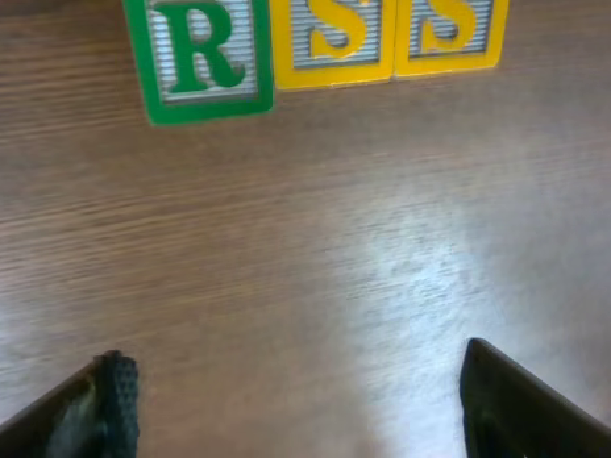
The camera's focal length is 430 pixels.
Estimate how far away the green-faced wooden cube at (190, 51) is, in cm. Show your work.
Physical span ≈ 3.0 cm
Endpoints: (134, 55), (270, 46)
Span in pixels = √((270 − 134)² + (55 − 46)²) = 136 px
Distance from the camera = focal length × physical span ÷ span in pixels = 430 × 3.0 ÷ 136 = 9.5 cm
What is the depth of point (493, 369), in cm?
8.1
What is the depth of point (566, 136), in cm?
16.5
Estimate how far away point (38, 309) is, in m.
0.146
